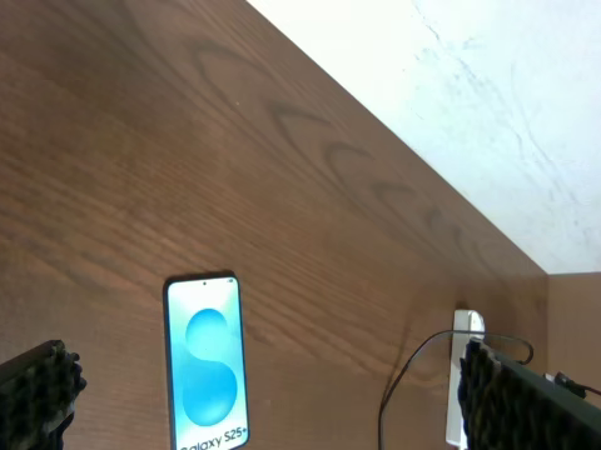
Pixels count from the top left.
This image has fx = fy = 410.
From the wrist camera, does the phone near (208, 401) show up left or right of the gripper?
Left
In the wrist image, what vertical offset does the phone near (208, 401) have from the end effector's pointing axis?
8.8 inches down
how much further does the gripper need to advance to be level with the phone near (208, 401)
7.1 inches
